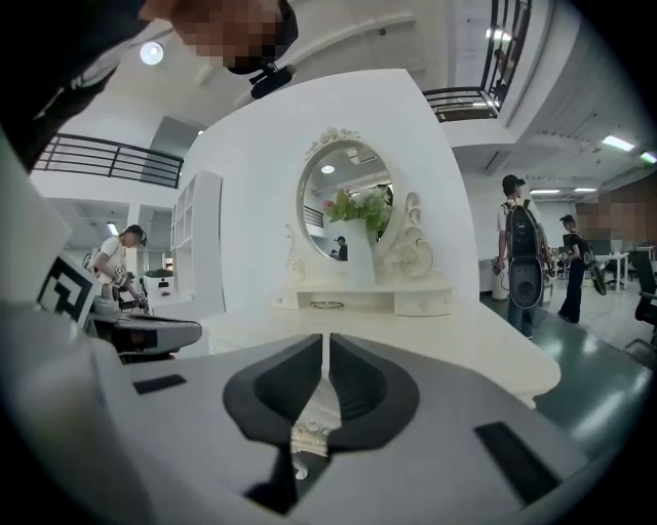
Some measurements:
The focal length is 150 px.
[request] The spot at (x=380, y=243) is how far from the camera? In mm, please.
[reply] It's 552 mm away.
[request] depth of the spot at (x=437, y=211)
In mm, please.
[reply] About 474 mm.
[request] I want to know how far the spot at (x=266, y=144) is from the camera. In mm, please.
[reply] Depth: 892 mm.
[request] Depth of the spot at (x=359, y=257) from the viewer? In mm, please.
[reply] The spot at (x=359, y=257) sits about 524 mm away.
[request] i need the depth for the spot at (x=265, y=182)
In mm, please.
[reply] Looks like 877 mm.
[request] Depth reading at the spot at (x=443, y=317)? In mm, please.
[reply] About 355 mm.
